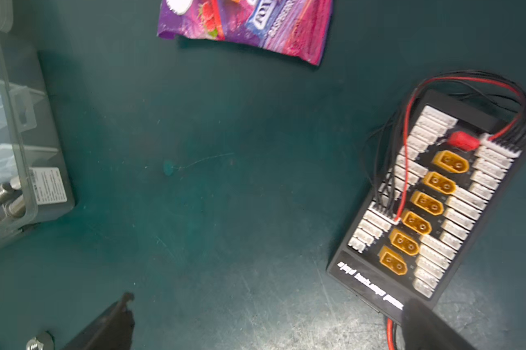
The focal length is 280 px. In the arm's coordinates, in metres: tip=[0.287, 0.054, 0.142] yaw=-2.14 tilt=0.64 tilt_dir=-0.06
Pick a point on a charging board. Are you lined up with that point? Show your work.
Charging board: at (447, 198)
Where the gripper would land if lowered straight down: (319, 241)
Gap right in the image ~ 0.083 m
Gap up in the image ~ 0.033 m
Image right, in the arm's axes = (cos(yaw), sin(yaw)) = (cos(-2.14), sin(-2.14)) = (-0.539, -0.842)
Image up, in the arm's axes = (-sin(yaw), cos(yaw)) = (0.842, -0.539)
Move = gap right * image right + gap up * image up = 0.083 * (-0.539, -0.842) + 0.033 * (0.842, -0.539) = (-0.017, -0.088) m
Target = tip + move = (0.287, 0.054) + (-0.017, -0.088) = (0.270, -0.034) m
Distance to move = sqrt((-0.017)**2 + (-0.088)**2) = 0.090 m
Lined up (within 0.02 m)? 0.090 >= 0.02, so no
